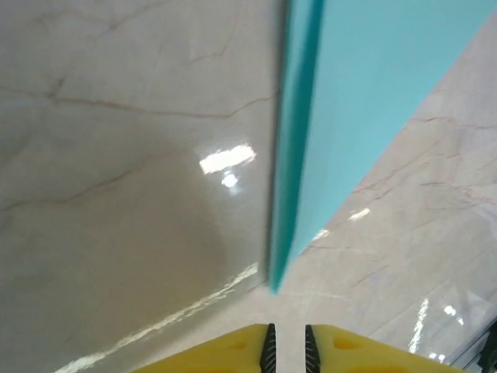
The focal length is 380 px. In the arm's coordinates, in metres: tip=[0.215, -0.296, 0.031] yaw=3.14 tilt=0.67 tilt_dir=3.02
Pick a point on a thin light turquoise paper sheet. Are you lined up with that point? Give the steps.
Thin light turquoise paper sheet: at (374, 33)
Spot straight below the gripper: (249, 301)
Gap right in the picture: about 0.039 m
Gap up in the picture: about 0.065 m
Picture right, in the arm's axes = (cos(yaw), sin(yaw)) = (cos(3.14), sin(3.14)) = (-1.000, 0.002)
Picture up, in the arm's axes = (-sin(yaw), cos(yaw)) = (-0.002, -1.000)
Move = gap right * picture right + gap up * picture up = 0.039 * (-1.000, 0.002) + 0.065 * (-0.002, -1.000) = (-0.039, -0.065) m
Target = tip + move = (0.215, -0.296) + (-0.039, -0.065) = (0.176, -0.361) m
Distance to move = sqrt((-0.039)^2 + (-0.065)^2) = 0.076 m
Lined up (within 0.02 m)? 0.076 >= 0.02, so no
